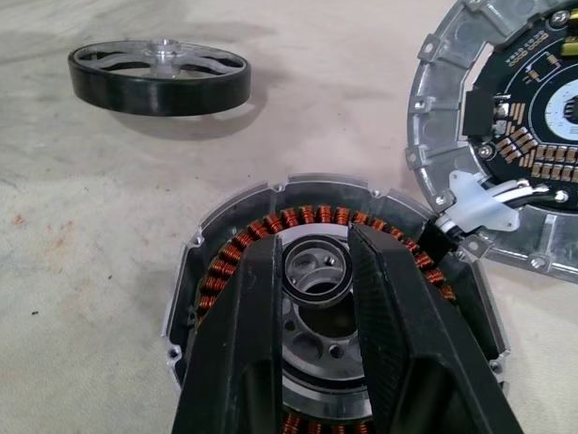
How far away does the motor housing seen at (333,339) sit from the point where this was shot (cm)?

Estimated at 9.8 cm.

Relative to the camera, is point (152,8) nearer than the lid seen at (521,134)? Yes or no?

No.

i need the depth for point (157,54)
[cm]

Roughly 18.4 cm from the viewpoint.

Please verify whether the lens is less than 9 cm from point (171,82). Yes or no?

No.

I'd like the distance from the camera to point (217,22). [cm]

Around 27.8 cm.

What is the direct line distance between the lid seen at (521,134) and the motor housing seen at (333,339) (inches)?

That's roughly 3.0 in.

